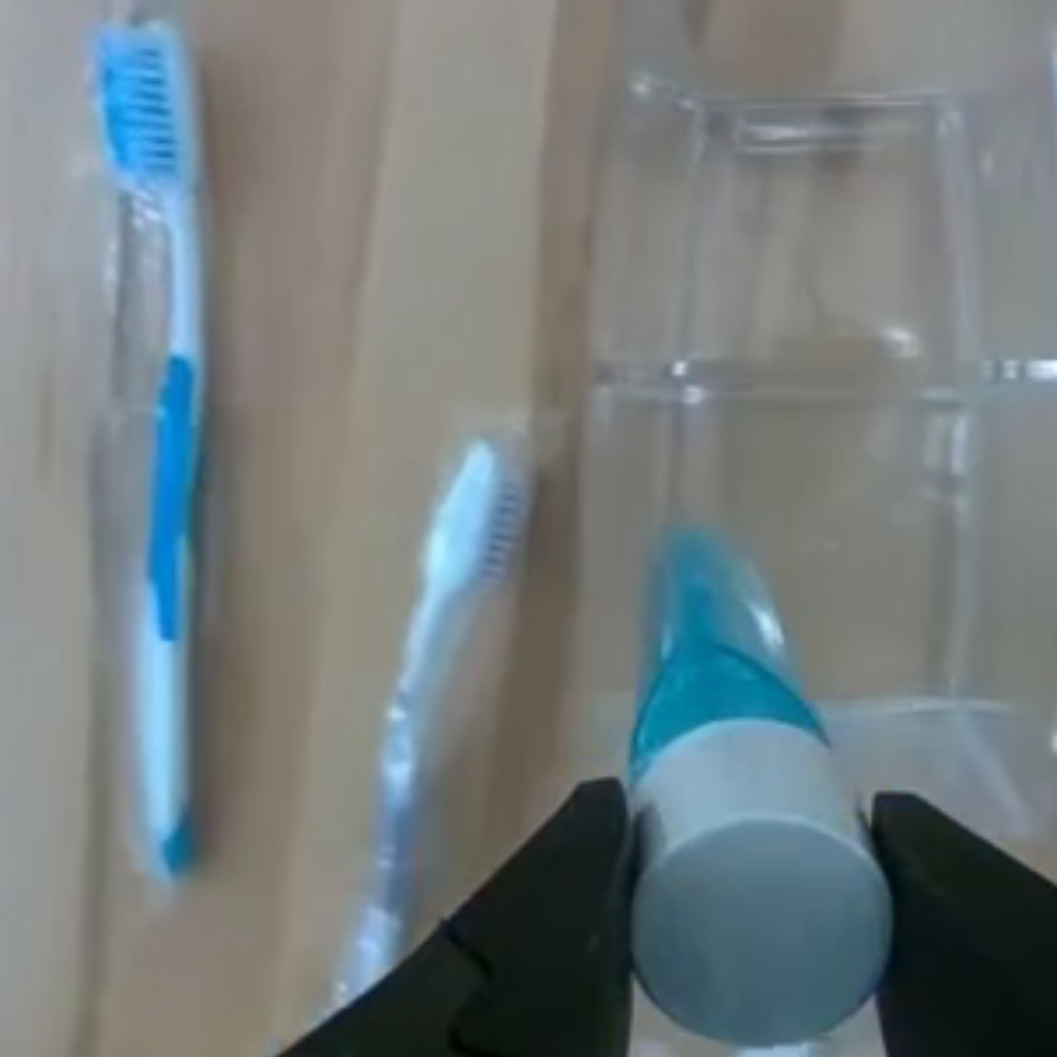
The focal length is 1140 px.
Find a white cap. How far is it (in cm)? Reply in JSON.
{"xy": [761, 894], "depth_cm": 9.1}
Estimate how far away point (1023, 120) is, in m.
0.207
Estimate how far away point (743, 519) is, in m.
0.232
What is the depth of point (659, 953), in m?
0.092
